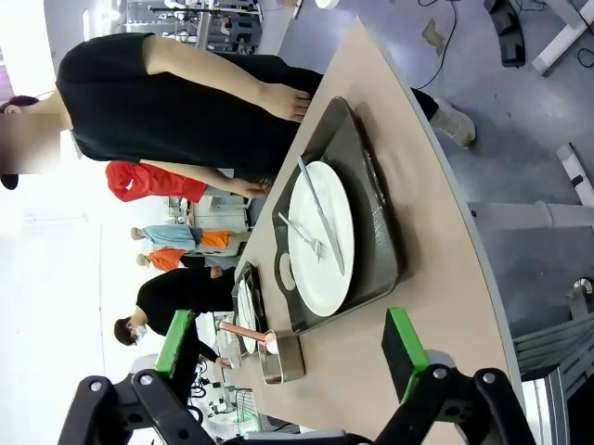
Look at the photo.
closer one (the spot at 430,135, the spot at 582,138) ... spot at 430,135
depth order the spot at 474,87 vs the spot at 127,249 - farther ... spot at 127,249
farther object (the spot at 241,230 | the spot at 45,391) ... spot at 241,230
the spot at 329,82 distance from viewpoint (millimetres) ... 540
spatial distance the spot at 474,87 to the spot at 45,391 (millimetres) ... 5042
